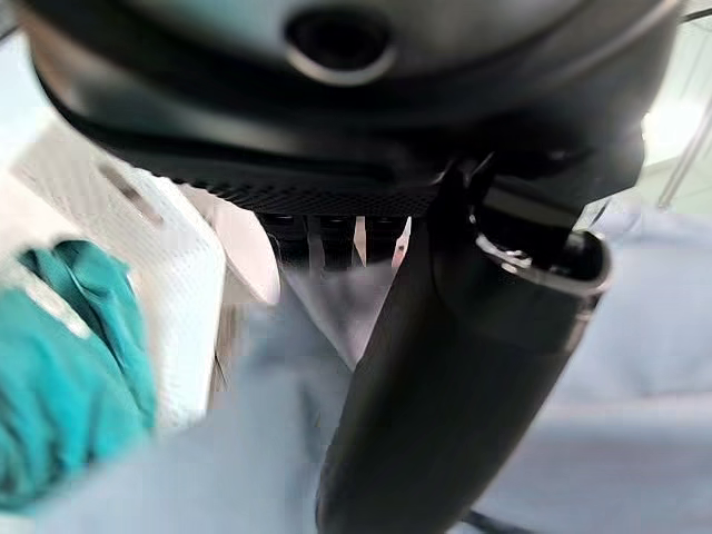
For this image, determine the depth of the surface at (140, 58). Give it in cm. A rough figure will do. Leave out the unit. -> 5
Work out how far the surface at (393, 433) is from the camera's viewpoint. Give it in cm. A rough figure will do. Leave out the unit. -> 8
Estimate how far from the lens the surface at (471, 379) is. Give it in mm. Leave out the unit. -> 69
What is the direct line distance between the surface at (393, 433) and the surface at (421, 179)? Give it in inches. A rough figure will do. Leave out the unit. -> 2
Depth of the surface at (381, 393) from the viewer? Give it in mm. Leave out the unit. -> 81
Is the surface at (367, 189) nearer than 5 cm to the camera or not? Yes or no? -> No.
